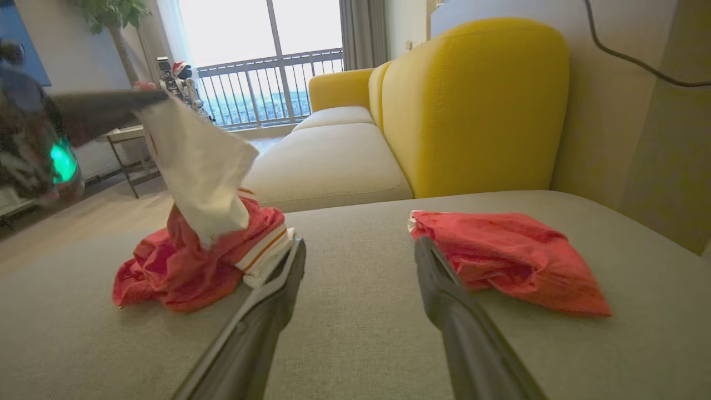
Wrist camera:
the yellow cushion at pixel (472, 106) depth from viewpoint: 22.0 inches.
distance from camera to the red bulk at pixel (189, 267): 11.7 inches.
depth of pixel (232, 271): 12.6 inches.
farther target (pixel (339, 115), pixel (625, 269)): Pixel (339, 115).
